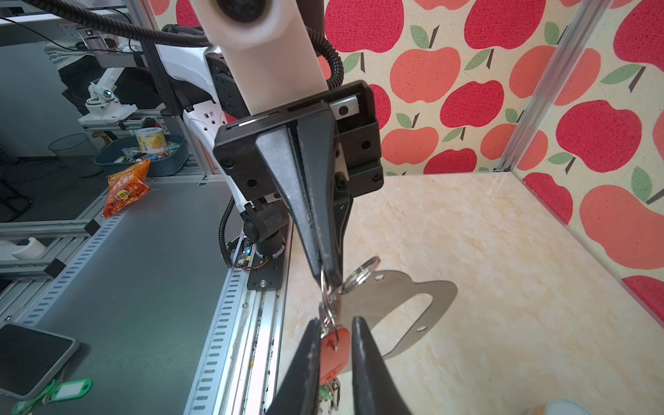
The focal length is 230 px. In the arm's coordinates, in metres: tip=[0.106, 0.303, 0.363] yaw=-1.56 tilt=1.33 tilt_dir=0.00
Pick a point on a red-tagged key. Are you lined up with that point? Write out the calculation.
Red-tagged key: pixel (328, 375)
Going straight down, the gripper lands at: (332, 341)
Gap right in the picture ≈ -0.002 m
Gap up in the picture ≈ -0.006 m
Picture right, in the arm's axes = (cos(yaw), sin(yaw)) = (cos(-1.56), sin(-1.56)) = (0.011, -1.000)
Picture up, in the arm's axes = (-sin(yaw), cos(yaw)) = (1.000, 0.011)
Move = gap right · picture right + gap up · picture up = -0.002 · (0.011, -1.000) + (-0.006) · (1.000, 0.011) = (-0.006, 0.002) m
Target = tip + move = (0.106, 0.303) + (-0.006, 0.002) = (0.100, 0.305) m
Distance to move = √((-0.006)² + 0.002²) = 0.006 m
Lined up (within 0.02 m)? 0.006 < 0.02, so yes
